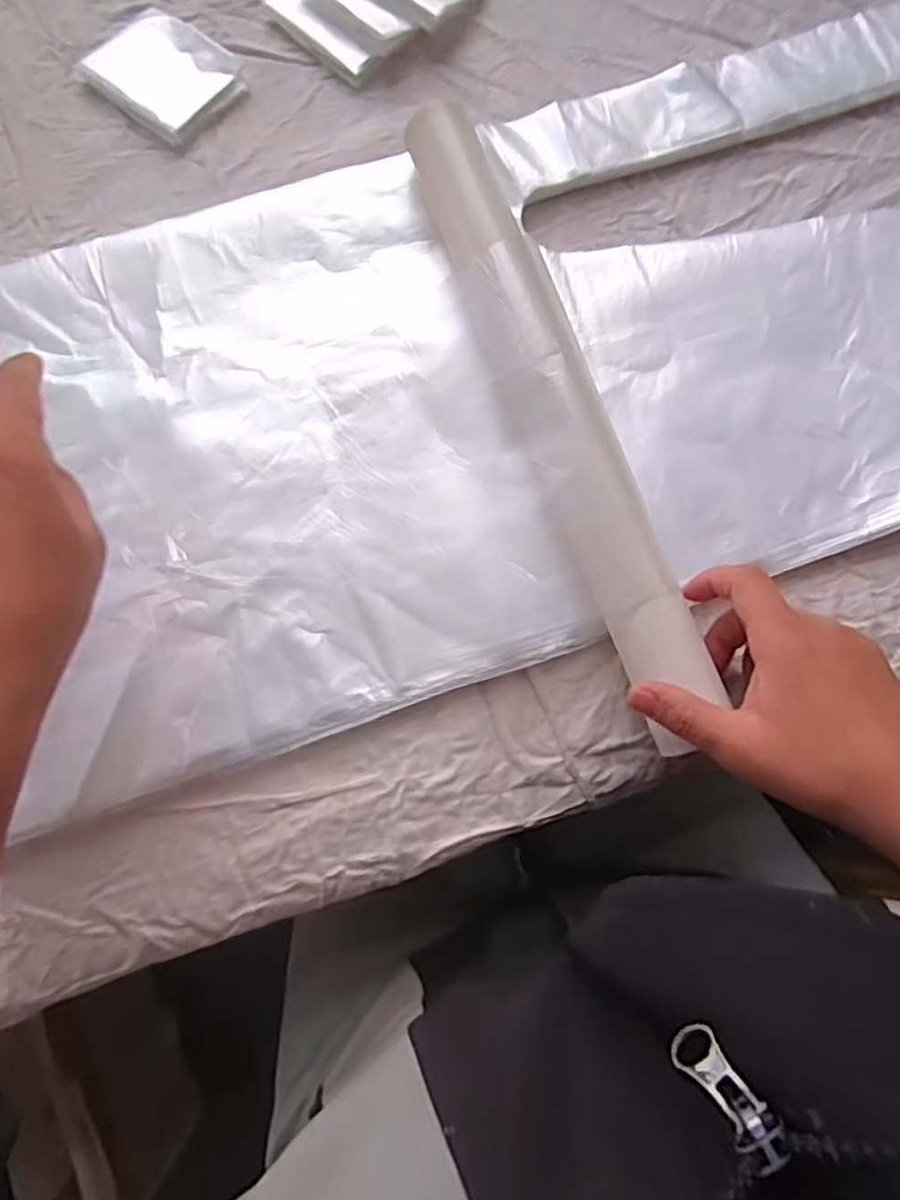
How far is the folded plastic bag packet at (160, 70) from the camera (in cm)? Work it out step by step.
Edges: (116, 33), (217, 114)
Physical size ≈ 8.0 cm
Size in the image = √((217 - 116)² + (114 - 33)²) = 129 px
Focal length ≈ 710 px
Depth = focal length · physical size / size in the image = 710 · 8.0 / 129 = 44.0 cm
